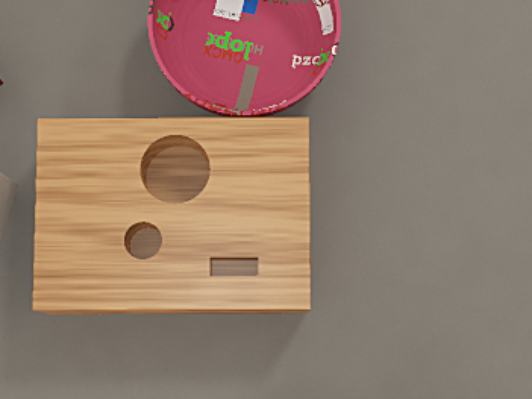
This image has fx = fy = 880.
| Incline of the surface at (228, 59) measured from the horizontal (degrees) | 0 |
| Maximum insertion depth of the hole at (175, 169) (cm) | 2.5 |
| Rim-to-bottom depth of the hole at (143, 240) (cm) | 2.1 |
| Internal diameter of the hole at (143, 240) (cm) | 2.0 |
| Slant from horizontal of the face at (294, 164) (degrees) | 0 |
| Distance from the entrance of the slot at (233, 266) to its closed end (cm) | 1.5 |
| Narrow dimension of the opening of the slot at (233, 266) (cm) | 1.0 |
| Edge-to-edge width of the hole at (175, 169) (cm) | 3.8 |
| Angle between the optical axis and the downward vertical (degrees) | 11 |
